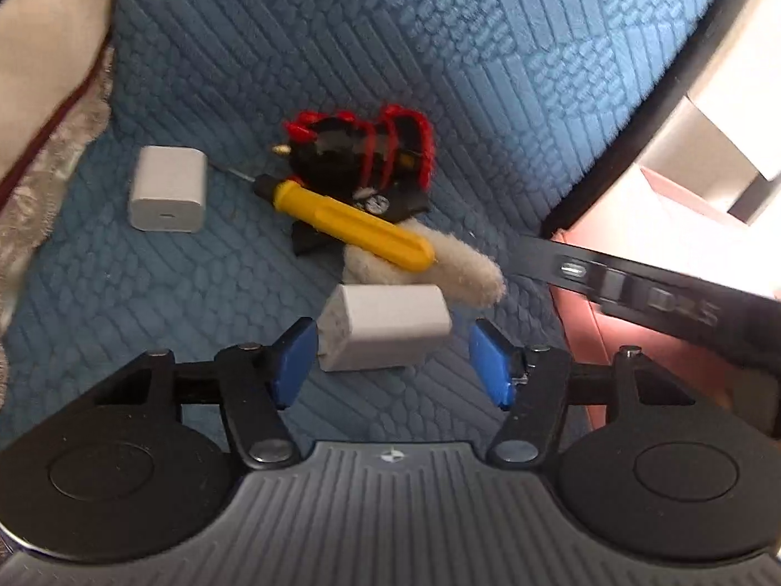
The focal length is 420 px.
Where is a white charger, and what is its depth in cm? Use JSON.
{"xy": [168, 193], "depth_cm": 20.5}
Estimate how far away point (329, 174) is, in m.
0.265
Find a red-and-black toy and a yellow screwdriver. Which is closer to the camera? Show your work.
Red-and-black toy: at (341, 155), depth ≈ 26.0 cm
Yellow screwdriver: at (335, 218), depth ≈ 23.4 cm
Compare the depths: 23.4 < 26.0
Closer to the camera: yellow screwdriver
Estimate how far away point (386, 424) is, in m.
0.209
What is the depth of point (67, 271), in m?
0.171
